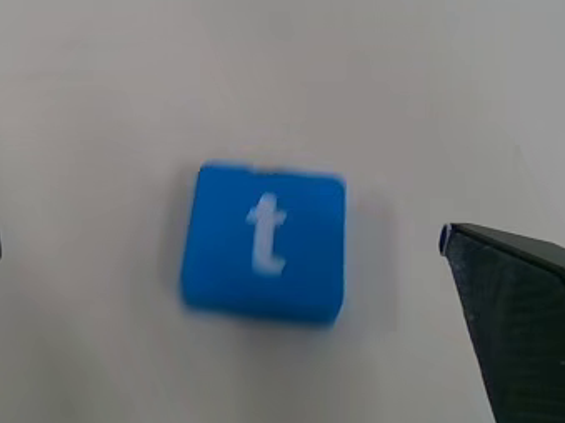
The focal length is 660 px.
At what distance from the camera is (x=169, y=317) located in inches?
5.37

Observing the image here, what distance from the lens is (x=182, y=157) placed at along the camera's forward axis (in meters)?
0.158

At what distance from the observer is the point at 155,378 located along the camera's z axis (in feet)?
0.423

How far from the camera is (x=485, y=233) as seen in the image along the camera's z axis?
99 mm

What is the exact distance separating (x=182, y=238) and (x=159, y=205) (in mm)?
10

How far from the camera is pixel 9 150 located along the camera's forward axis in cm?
15.6

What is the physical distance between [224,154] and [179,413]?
6.2cm

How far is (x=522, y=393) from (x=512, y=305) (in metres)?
0.011

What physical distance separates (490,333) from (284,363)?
0.050 metres

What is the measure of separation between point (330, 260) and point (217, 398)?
3.5 cm

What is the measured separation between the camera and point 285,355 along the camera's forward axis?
0.135m

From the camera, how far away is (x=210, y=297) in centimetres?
13.2

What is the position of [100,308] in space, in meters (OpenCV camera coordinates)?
(-0.038, 0.021, 0.135)

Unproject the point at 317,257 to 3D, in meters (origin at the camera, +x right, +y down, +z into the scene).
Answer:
(0.007, 0.009, 0.136)

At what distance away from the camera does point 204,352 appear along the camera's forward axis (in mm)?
134

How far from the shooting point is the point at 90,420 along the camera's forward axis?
4.77 inches

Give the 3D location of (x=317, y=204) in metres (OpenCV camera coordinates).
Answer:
(0.007, -0.002, 0.142)

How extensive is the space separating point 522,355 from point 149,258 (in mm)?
82
